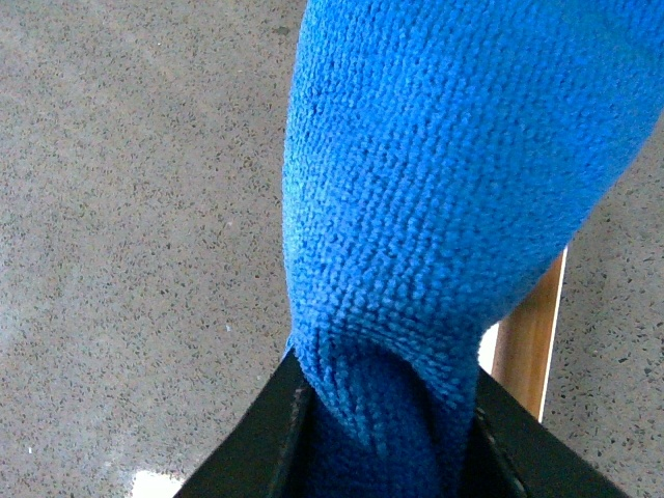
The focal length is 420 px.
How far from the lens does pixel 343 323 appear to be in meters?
0.066

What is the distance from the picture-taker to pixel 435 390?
2.68 inches

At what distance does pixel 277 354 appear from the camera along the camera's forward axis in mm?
249

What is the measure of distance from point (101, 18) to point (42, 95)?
78mm

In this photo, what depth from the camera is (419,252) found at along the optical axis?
6.6 centimetres

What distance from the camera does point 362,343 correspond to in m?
0.067

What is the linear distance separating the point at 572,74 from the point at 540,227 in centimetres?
2.9

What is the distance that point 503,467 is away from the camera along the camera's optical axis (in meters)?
0.061

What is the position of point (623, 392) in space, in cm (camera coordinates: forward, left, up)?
(20.4, -14.5, -6.8)

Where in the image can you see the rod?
(529, 342)

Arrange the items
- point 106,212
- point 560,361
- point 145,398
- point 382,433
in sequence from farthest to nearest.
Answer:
point 106,212
point 145,398
point 560,361
point 382,433

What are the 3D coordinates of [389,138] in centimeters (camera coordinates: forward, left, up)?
(7.2, -1.0, 2.0)

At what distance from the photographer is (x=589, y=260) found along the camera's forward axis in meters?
0.218

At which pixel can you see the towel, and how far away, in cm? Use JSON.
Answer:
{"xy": [445, 187], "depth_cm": 6.8}

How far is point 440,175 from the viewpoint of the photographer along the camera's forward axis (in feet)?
0.224

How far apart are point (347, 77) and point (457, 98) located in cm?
2.1

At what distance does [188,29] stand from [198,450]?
0.967 ft

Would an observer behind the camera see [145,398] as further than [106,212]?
No
